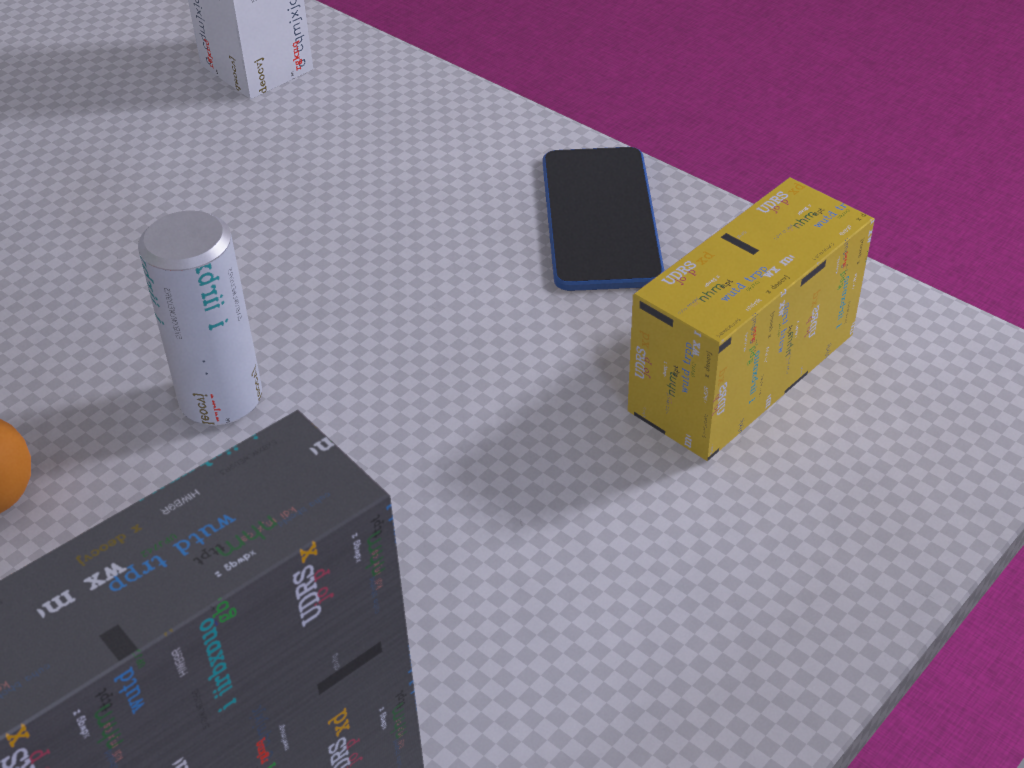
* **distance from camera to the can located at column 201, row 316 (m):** 0.844
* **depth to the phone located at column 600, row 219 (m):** 1.038
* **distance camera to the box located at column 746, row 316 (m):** 0.826
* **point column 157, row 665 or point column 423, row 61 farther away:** point column 423, row 61
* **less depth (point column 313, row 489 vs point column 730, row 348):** point column 313, row 489
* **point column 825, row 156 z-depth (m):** 2.697
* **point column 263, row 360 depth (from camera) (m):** 0.953
